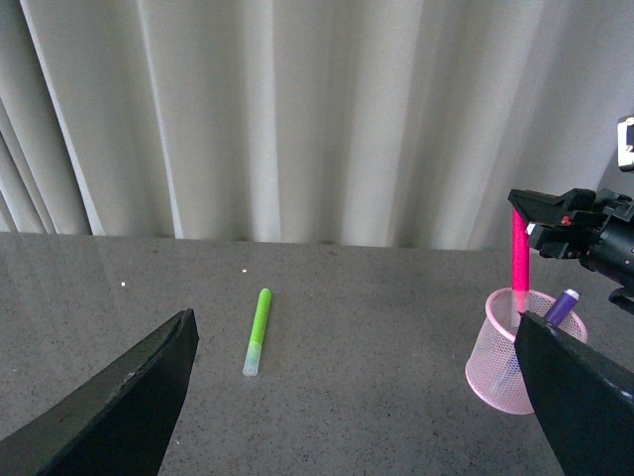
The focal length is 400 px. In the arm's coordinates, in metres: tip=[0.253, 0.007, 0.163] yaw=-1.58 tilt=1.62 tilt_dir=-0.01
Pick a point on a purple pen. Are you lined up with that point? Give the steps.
Purple pen: pixel (569, 297)
Where the gripper would land if lowered vertically: below the image
Gap right in the image ≈ 0.239 m
Gap up in the image ≈ 0.231 m
Image right, in the arm's axes = (cos(yaw), sin(yaw)) = (cos(-1.58), sin(-1.58)) = (-0.009, -1.000)
Image up, in the arm's axes = (-sin(yaw), cos(yaw)) = (1.000, -0.009)
Move = gap right * image right + gap up * image up = 0.239 * (-0.009, -1.000) + 0.231 * (1.000, -0.009) = (0.229, -0.241) m
New position = tip + move = (0.253, 0.007) + (0.229, -0.241) = (0.482, -0.234) m
Length of the move = sqrt(0.229^2 + (-0.241)^2) = 0.332 m
Lined up (within 0.02 m)? 0.332 >= 0.02, so no
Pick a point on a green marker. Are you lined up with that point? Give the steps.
Green marker: pixel (252, 361)
Where the gripper would land if lowered vertically: below the image
Gap right in the image ≈ -0.073 m
Gap up in the image ≈ 0.247 m
Image right, in the arm's axes = (cos(yaw), sin(yaw)) = (cos(-1.58), sin(-1.58)) = (-0.009, -1.000)
Image up, in the arm's axes = (-sin(yaw), cos(yaw)) = (1.000, -0.009)
Move = gap right * image right + gap up * image up = -0.073 * (-0.009, -1.000) + 0.247 * (1.000, -0.009) = (0.248, 0.071) m
New position = tip + move = (0.253, 0.007) + (0.248, 0.071) = (0.501, 0.078) m
Length of the move = sqrt(0.248^2 + 0.071^2) = 0.258 m
Lined up (within 0.02 m)? 0.258 >= 0.02, so no
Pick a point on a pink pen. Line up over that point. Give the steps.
Pink pen: pixel (520, 258)
Where the gripper would land if lowered vertically: below the image
Gap right in the image ≈ 0.193 m
Gap up in the image ≈ 0.253 m
Image right, in the arm's axes = (cos(yaw), sin(yaw)) = (cos(-1.58), sin(-1.58)) = (-0.009, -1.000)
Image up, in the arm's axes = (-sin(yaw), cos(yaw)) = (1.000, -0.009)
Move = gap right * image right + gap up * image up = 0.193 * (-0.009, -1.000) + 0.253 * (1.000, -0.009) = (0.251, -0.195) m
New position = tip + move = (0.253, 0.007) + (0.251, -0.195) = (0.504, -0.188) m
Length of the move = sqrt(0.251^2 + (-0.195)^2) = 0.318 m
Already lined up (within 0.02 m)? 0.318 >= 0.02, so no
